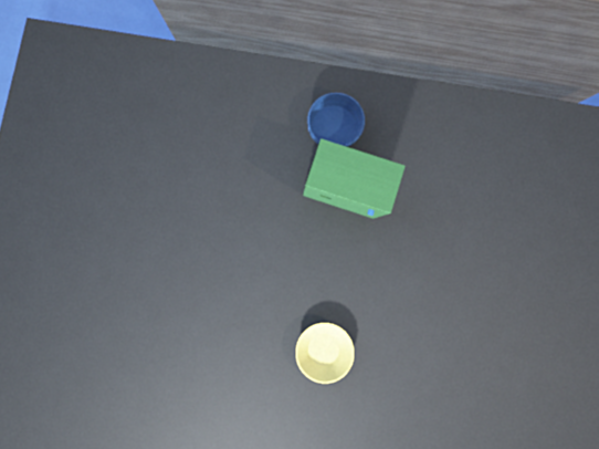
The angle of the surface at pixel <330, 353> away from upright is 89°.
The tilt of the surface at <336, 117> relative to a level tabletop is 0°.
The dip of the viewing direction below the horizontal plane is 87°.
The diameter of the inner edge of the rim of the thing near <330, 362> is 8 centimetres.
